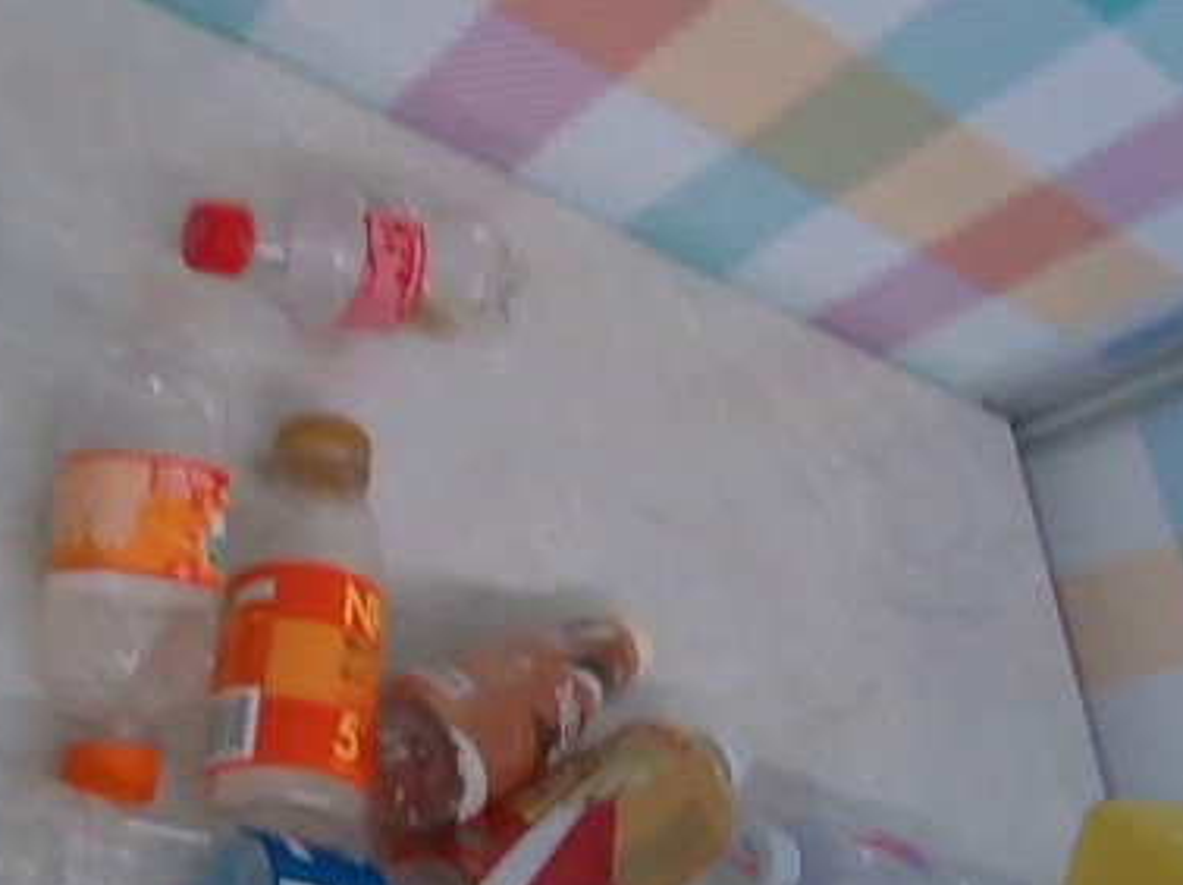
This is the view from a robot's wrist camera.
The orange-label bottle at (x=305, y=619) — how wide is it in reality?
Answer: Around 2.2 in, I'd say.
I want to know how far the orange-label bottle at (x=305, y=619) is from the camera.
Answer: 16.5 in, roughly.
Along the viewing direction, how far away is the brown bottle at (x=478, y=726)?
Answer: Its depth is about 17.2 in.
